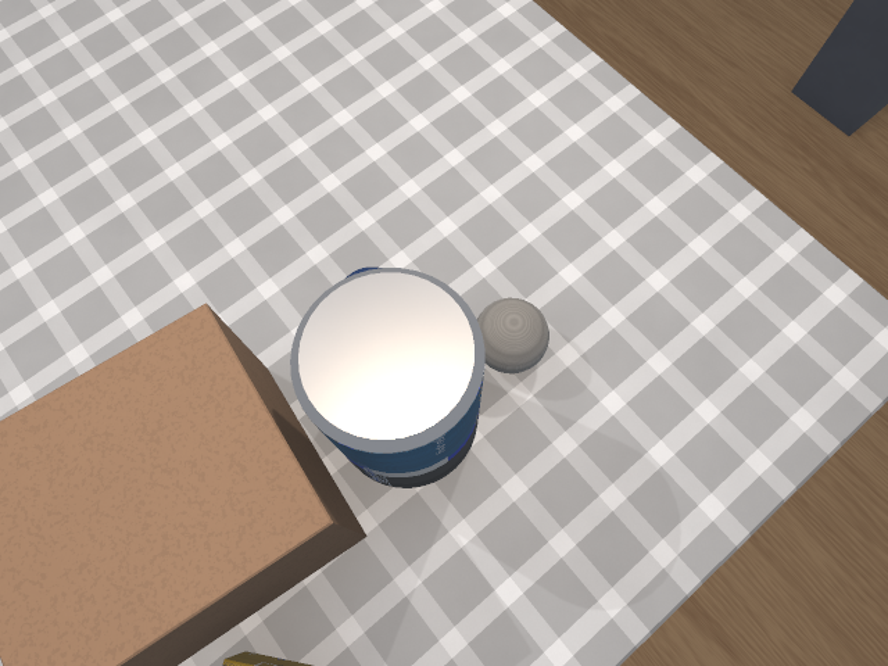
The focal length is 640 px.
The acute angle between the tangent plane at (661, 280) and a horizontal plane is 0 deg.
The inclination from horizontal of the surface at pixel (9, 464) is 0 deg.
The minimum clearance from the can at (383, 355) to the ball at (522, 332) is 0.4 inches.
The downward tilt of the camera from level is 69 deg.
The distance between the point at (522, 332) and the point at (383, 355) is 3.9 inches.
